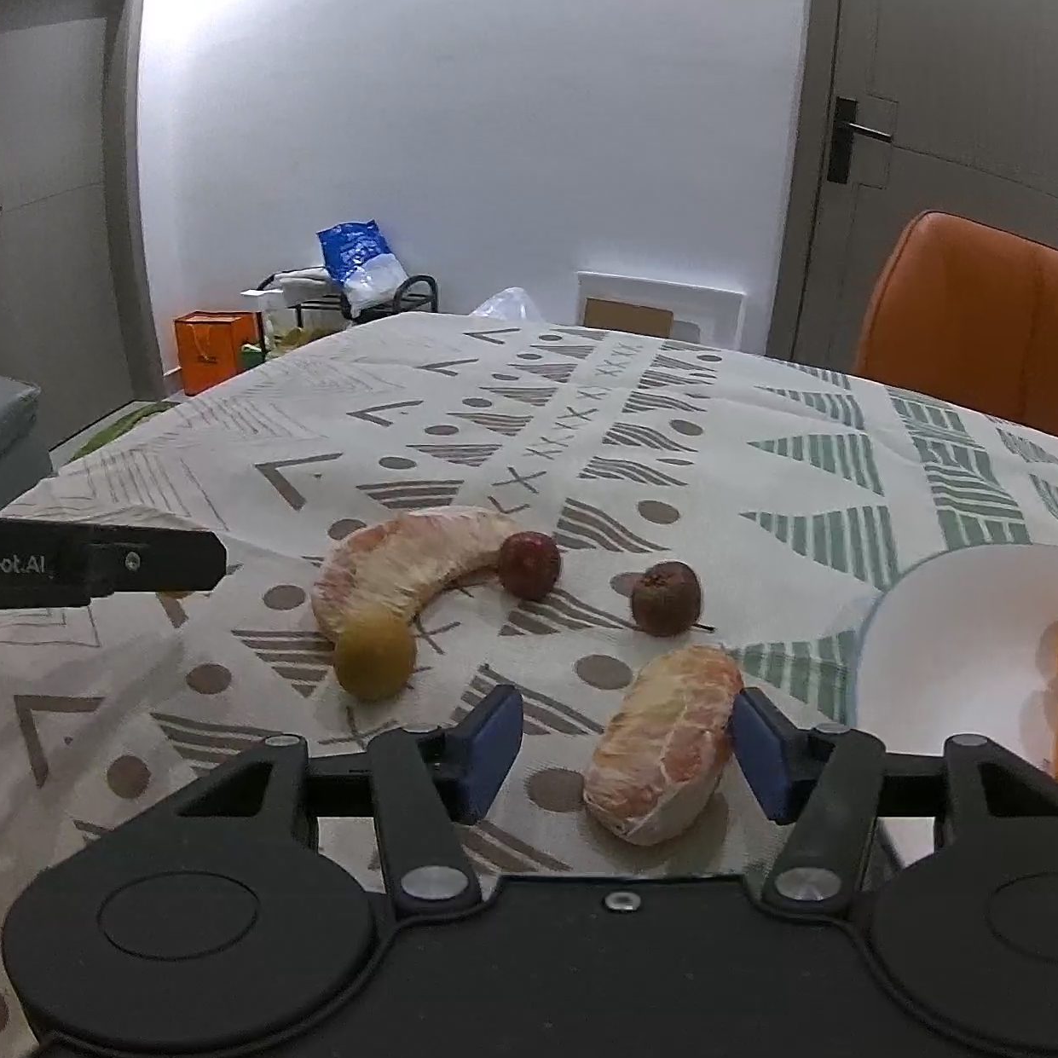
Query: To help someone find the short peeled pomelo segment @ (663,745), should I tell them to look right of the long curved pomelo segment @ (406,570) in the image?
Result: Yes.
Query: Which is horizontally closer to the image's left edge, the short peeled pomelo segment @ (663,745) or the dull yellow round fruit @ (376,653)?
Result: The dull yellow round fruit.
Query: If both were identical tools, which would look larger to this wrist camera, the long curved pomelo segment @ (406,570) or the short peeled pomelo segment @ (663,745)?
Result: The short peeled pomelo segment.
